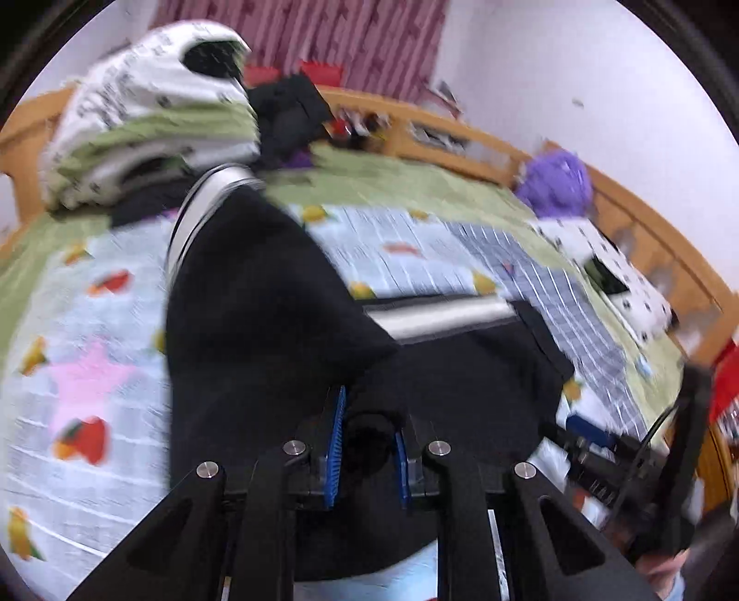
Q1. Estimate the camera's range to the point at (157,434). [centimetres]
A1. 18.8 centimetres.

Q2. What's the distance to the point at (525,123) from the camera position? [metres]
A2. It's roughly 1.222 metres from the lens.

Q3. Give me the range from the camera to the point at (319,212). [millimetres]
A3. 519 millimetres or so.

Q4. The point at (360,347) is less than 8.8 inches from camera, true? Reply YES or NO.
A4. YES

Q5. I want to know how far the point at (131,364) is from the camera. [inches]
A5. Maybe 8.8 inches.

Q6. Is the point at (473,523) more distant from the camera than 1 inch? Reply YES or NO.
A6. YES

